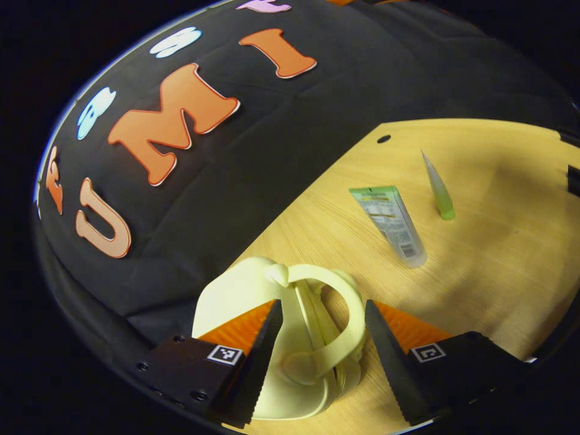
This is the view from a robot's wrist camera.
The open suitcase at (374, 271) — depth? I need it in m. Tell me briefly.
I don't see the open suitcase anywhere in the frame.
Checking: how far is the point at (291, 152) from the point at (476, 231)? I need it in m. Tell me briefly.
I'd say 0.594 metres.
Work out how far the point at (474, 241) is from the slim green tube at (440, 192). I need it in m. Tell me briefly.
The distance is about 0.097 metres.
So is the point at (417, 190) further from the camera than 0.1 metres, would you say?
yes
